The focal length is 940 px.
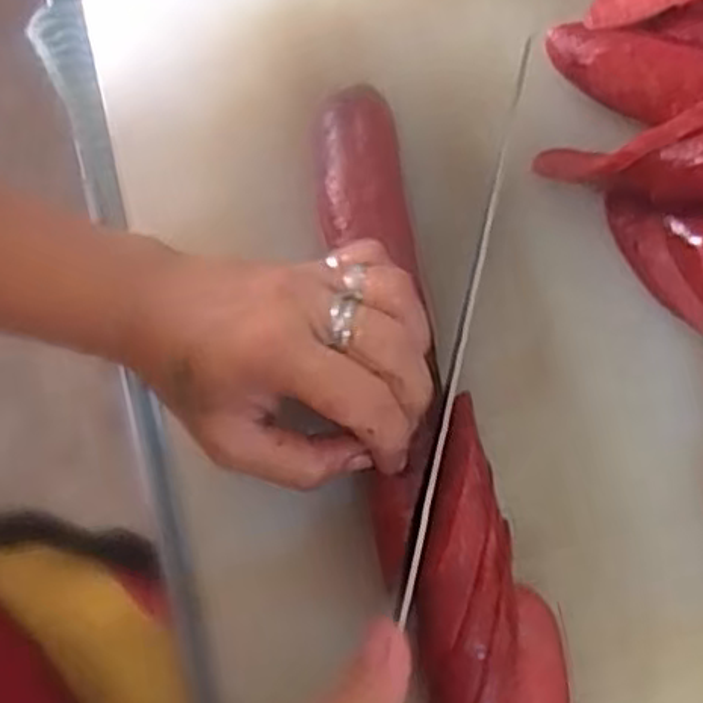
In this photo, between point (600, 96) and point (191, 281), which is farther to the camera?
point (600, 96)

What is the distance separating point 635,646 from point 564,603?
3.1 cm

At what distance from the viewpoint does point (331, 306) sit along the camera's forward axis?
12.67 inches

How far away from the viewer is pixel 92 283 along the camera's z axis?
0.34m

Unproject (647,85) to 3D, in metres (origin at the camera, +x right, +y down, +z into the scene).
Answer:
(0.132, -0.119, 0.412)

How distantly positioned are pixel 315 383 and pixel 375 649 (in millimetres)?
89

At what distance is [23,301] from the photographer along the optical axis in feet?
1.16

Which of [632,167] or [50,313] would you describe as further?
[632,167]

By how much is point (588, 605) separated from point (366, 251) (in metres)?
0.16

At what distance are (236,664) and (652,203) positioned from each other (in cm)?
25.7

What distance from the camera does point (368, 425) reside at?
0.31 meters

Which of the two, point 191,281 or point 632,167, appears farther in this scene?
point 632,167

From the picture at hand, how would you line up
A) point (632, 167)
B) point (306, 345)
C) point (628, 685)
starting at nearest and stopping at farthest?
1. point (306, 345)
2. point (628, 685)
3. point (632, 167)

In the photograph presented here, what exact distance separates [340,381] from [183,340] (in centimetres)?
6.0

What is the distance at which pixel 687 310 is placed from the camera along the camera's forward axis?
39.1 cm

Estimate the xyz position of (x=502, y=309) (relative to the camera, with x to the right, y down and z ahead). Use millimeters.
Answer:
(64, -18, 395)

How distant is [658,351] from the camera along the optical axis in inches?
15.23

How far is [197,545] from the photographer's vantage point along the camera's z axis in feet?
1.27

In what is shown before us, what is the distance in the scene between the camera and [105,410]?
4.153 feet

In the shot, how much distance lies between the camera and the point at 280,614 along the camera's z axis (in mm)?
376

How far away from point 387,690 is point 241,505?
11.4 centimetres

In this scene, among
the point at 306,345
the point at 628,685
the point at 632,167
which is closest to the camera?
the point at 306,345

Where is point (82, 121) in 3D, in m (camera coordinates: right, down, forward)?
(-0.122, -0.104, 0.433)
